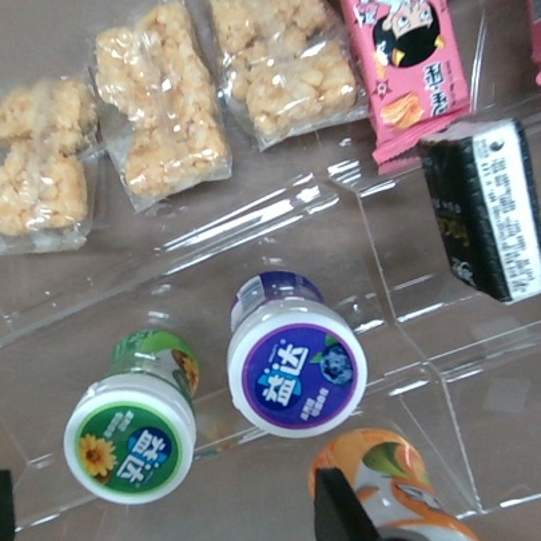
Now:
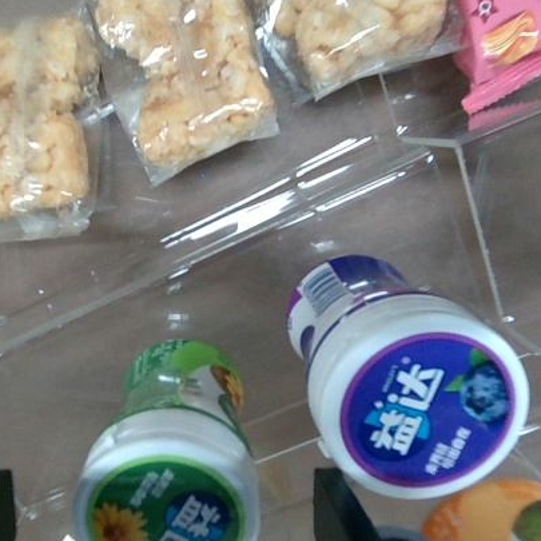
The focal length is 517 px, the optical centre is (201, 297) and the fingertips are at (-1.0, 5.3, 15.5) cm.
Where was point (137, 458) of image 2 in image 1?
[108, 402]
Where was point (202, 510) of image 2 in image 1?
[152, 441]
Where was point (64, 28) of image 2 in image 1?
[71, 89]
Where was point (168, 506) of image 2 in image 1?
[130, 437]
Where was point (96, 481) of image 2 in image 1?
[81, 419]
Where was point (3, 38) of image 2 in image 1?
[23, 95]
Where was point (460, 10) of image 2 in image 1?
[365, 88]
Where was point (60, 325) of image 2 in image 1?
[62, 317]
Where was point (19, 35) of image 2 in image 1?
[36, 93]
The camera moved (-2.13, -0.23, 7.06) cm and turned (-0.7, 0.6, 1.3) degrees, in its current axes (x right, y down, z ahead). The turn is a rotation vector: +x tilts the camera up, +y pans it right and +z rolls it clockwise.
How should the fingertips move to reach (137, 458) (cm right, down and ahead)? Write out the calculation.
Match in image 1: (108, 402)
Lens distortion: small
Without the rotation = (108, 402) rotated by (0.7, -0.6, -1.3) degrees = (105, 398)
Parallax in y = 398 - 458 = -60 px
Pixels from centre = 398 - 297 = 101 px
Depth = (focal length * move down - pixels from centre * move ahead) / parallax = (517 * (-0.23) - 101 * 7.06) / (-60) = (-118.91 - 713.06) / (-60) = -831.97 / (-60) = 13.9 cm
Right of the camera = (x - centre x) * depth / focal length = (137 - 201) * 13.9 / 517 = -1.7 cm
Down from the camera = (y - centre y) * depth / focal length = (458 - 297) * 13.9 / 517 = 4.3 cm
Offset = (right, down, depth) - fingertips = (-1.7, 4.3, 13.9) - (-1.0, 5.3, 15.5) = (-0.7, -1.0, -1.6) cm
Between the fingers? maybe
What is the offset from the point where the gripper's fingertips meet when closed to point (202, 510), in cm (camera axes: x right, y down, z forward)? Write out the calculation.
Match in image 1: (152, 441)
Lens distortion: small
Without the rotation = (152, 441) rotated by (0.7, -0.6, -1.3) degrees = (150, 435)
Parallax in y = 435 - 510 = -75 px
Pixels from centre = 435 - 297 = 138 px
Depth = (focal length * move down - pixels from centre * move ahead) / parallax = (517 * (-0.23) - 138 * 7.06) / (-75) = (-118.91 - 974.28) / (-75) = -1093.19 / (-75) = 14.6 cm
Right of the camera = (x - centre x) * depth / focal length = (202 - 201) * 14.6 / 517 = 0.0 cm
Down from the camera = (y - centre y) * depth / focal length = (510 - 297) * 14.6 / 517 = 6.0 cm
Offset = (right, down, depth) - fingertips = (0.0, 6.0, 14.6) - (-1.0, 5.3, 15.5) = (1.0, 0.7, -0.9) cm
Between the fingers? yes
